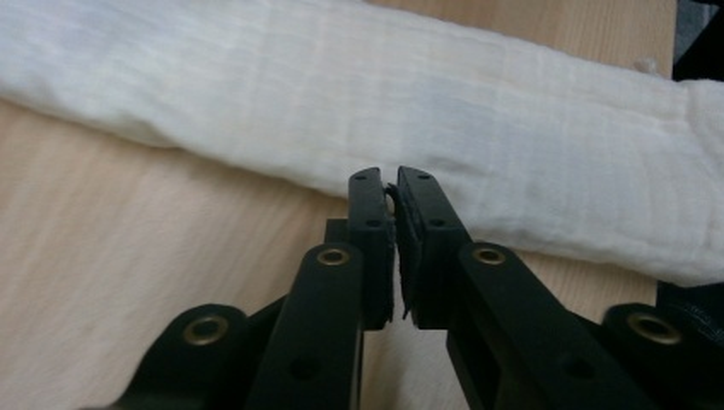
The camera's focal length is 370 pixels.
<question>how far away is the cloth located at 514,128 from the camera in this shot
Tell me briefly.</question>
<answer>131 mm.</answer>
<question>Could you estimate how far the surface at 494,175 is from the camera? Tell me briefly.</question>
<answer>The surface at 494,175 sits about 118 mm away.</answer>
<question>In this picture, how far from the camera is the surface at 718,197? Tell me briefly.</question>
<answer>Roughly 124 mm.</answer>
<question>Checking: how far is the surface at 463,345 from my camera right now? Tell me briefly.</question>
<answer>That's 72 mm.</answer>
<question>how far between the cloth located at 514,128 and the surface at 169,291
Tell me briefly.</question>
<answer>Best guess: 124 mm.</answer>
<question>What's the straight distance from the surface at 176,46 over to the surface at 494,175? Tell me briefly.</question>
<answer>Just about 115 mm.</answer>
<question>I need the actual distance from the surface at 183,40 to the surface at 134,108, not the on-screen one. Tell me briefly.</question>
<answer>Looks like 30 mm.</answer>
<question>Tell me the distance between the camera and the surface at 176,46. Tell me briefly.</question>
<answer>It's 126 mm away.</answer>
